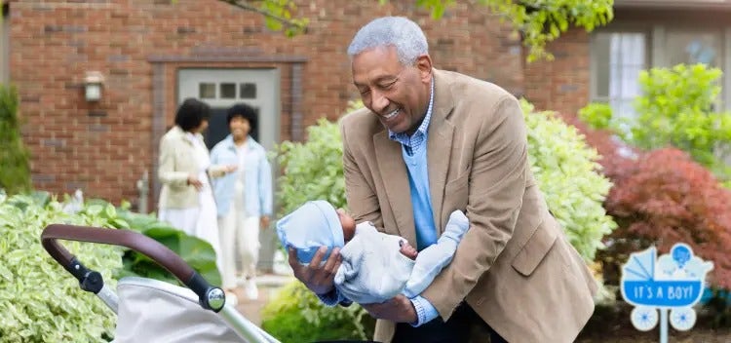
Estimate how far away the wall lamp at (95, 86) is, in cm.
1555.5
